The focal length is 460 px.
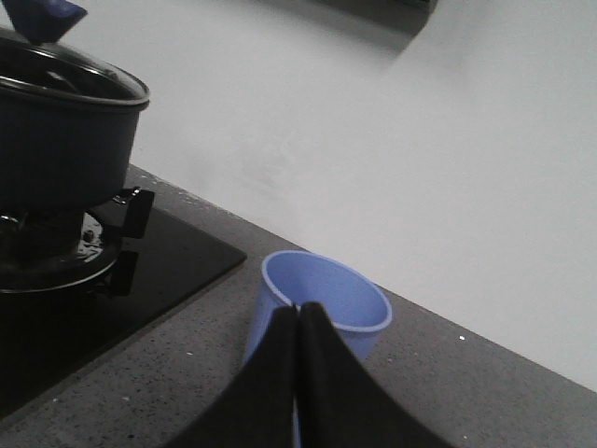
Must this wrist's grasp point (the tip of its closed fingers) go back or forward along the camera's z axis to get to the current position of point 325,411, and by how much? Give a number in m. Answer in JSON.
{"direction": "back", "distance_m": 0.048}

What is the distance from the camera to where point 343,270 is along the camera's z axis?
1.074 ft

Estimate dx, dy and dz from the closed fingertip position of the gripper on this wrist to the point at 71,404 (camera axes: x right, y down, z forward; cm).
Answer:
(-13.2, 7.8, 15.0)

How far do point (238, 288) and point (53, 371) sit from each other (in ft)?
0.631

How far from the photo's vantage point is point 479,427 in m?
0.396

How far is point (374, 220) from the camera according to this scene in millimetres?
544

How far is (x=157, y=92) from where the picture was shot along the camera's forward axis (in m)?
0.609

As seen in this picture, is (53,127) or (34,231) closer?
(53,127)

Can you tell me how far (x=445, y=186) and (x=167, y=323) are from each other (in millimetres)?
325

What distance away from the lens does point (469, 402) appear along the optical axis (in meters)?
0.423

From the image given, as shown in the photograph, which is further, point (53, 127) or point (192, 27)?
point (192, 27)

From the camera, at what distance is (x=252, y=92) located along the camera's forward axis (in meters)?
0.563

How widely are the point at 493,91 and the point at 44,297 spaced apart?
447mm

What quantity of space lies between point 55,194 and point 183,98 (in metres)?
0.318

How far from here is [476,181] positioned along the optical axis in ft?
1.631

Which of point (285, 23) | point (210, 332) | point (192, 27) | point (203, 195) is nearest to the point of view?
point (210, 332)

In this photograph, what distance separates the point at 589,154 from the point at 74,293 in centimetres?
48.3

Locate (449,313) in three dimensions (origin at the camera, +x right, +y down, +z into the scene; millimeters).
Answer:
(179, 117, 539)

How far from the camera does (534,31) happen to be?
44.9cm

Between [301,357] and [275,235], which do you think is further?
[275,235]

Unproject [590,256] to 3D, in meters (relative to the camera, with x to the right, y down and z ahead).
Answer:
(0.303, 0.044, 0.477)

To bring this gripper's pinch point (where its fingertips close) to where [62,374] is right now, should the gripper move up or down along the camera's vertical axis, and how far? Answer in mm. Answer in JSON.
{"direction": "down", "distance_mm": 65}

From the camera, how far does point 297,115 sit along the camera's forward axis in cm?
54.9

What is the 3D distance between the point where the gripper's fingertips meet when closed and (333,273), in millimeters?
210

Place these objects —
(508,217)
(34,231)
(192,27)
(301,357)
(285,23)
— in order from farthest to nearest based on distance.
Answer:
(192,27) > (285,23) > (508,217) > (34,231) > (301,357)

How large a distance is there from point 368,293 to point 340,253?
0.250 m

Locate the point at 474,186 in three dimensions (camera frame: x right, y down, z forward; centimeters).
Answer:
(19.3, -2.9, 49.9)
